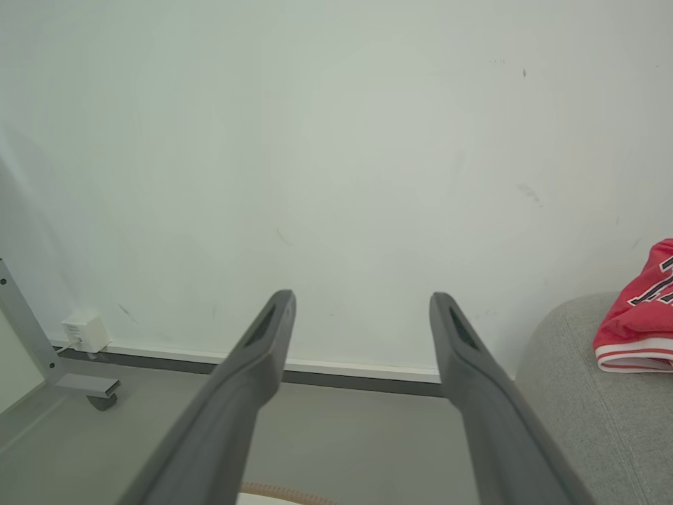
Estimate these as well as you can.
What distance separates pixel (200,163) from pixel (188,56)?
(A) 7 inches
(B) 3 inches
(A)
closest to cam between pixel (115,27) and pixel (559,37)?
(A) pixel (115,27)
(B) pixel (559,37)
(B)
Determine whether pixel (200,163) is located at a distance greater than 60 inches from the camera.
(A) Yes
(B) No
(B)
